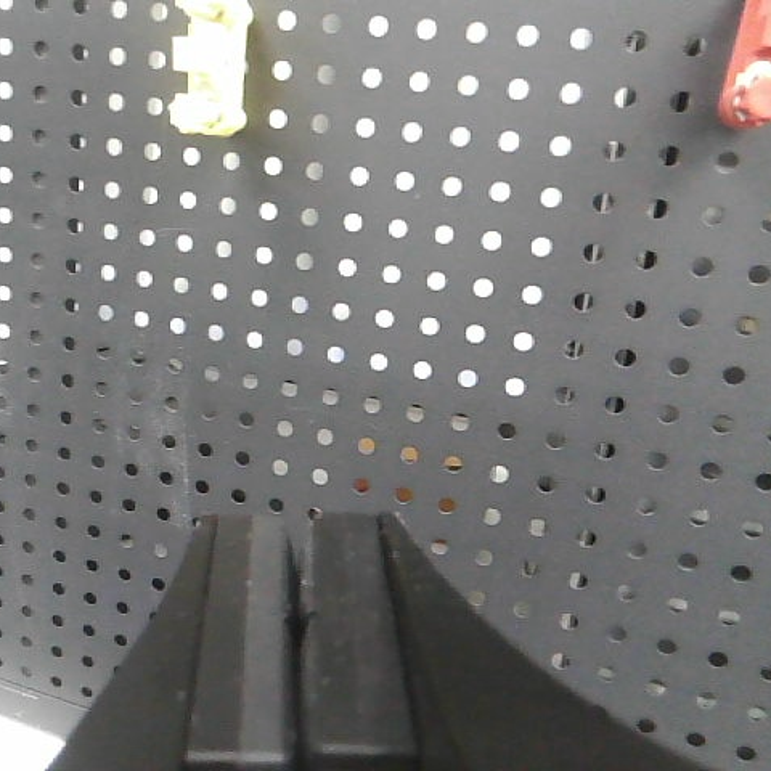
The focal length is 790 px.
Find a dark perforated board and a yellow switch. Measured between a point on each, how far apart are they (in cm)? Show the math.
Dark perforated board: at (130, 330), depth ≈ 31.8 cm
Yellow switch: at (209, 55), depth ≈ 25.8 cm
Gap across the image ≈ 9.5 cm
Depth gap = 31.8 - 25.8 = 6.0 cm
Straight-line distance = sqrt(gap across the image^2 + depth gap^2) = sqrt(9.5^2 + 6.0^2) = 11.2 cm
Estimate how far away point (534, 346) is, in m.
0.267
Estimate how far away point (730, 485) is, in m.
0.257
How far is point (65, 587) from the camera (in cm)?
35.9
